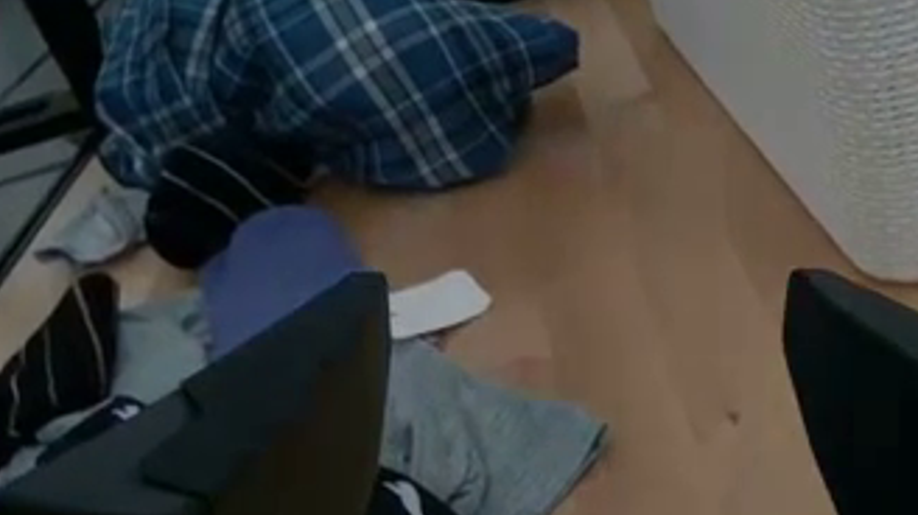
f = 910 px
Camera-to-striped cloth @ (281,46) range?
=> about 20.7 inches
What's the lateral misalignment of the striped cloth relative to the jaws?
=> left: 5.4 inches
